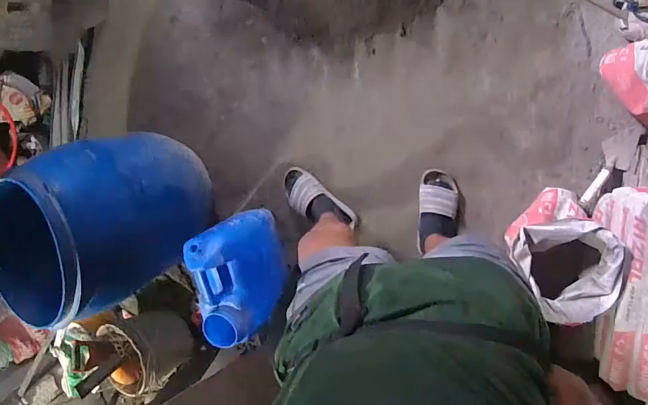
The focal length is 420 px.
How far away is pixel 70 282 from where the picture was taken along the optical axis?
2.621 feet

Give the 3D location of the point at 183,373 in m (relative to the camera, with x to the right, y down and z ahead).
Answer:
(-0.597, 0.691, 1.553)

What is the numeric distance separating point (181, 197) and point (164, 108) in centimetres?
45.5

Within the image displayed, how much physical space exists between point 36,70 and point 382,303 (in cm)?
181.4

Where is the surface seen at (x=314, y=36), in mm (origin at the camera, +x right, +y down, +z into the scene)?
(-40, -531, 1254)

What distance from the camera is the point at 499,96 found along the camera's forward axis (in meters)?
1.163

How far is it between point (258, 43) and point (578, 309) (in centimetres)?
124.6

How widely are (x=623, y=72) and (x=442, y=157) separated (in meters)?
0.631

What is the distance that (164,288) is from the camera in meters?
1.563

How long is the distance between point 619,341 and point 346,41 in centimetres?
118.3

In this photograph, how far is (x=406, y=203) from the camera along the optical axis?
4.341 feet

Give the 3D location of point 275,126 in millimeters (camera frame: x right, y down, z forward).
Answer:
(-164, -257, 1381)

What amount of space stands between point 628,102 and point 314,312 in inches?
43.49

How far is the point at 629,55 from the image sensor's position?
891mm

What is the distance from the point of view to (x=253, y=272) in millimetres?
1161

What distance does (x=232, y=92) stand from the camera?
1.398m

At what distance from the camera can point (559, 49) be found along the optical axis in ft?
3.572

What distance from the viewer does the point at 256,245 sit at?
1211mm
